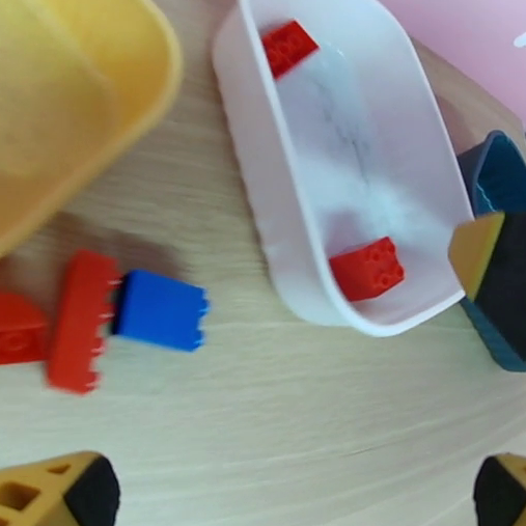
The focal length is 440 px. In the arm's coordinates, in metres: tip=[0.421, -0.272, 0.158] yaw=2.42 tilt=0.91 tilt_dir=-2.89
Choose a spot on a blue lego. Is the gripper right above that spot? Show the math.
Blue lego: at (161, 310)
Spot straight below the gripper: (128, 416)
Offset right in the image ≈ 0.006 m
Offset up in the image ≈ 0.053 m
Image right, in the arm's axes = (cos(yaw), sin(yaw)) = (cos(2.42), sin(2.42)) = (-0.751, 0.661)
Image up, in the arm's axes = (-sin(yaw), cos(yaw)) = (-0.661, -0.751)
Move = offset right × image right + offset up × image up = 0.006 × (-0.751, 0.661) + 0.053 × (-0.661, -0.751) = (-0.040, -0.036) m
New position = tip + move = (0.421, -0.272) + (-0.040, -0.036) = (0.381, -0.308) m
Length of the move = √((-0.040)² + (-0.036)²) = 0.054 m
Lined up (within 0.02 m)? 0.054 ≥ 0.02, so no
